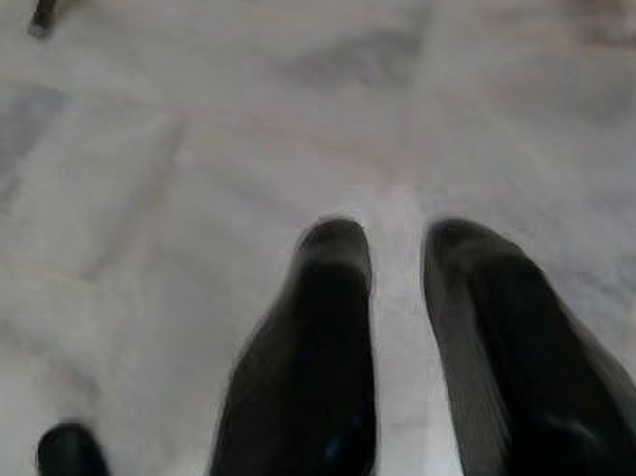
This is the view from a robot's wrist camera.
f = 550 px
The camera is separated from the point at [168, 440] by 25.4 in.
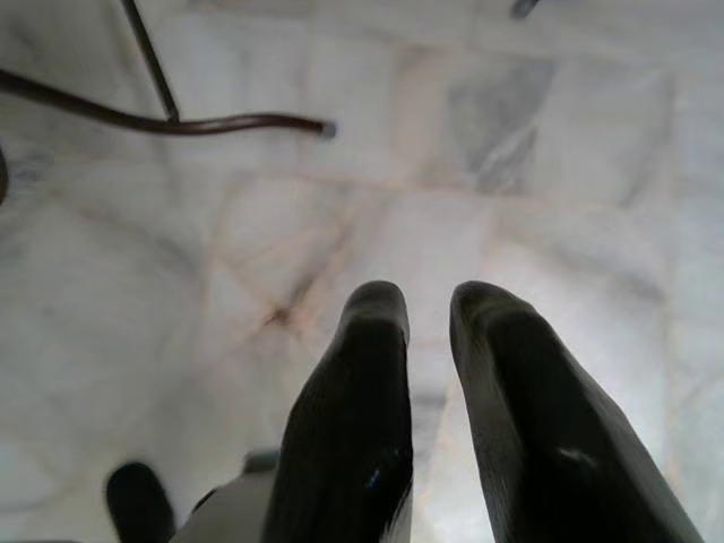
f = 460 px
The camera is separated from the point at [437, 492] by 23.8 in.
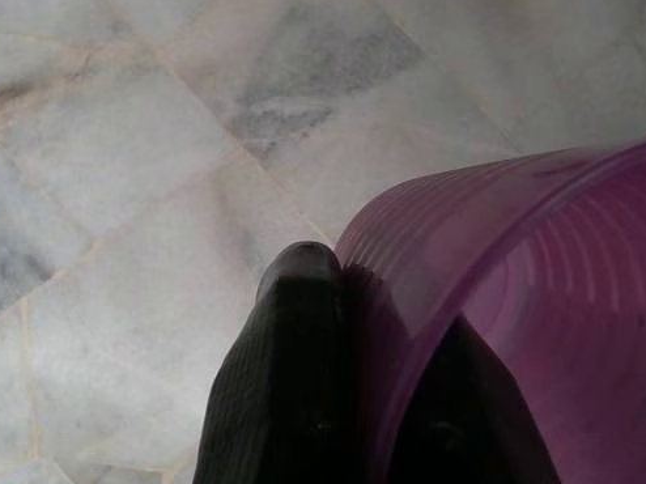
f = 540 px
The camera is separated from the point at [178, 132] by 27.5 in.
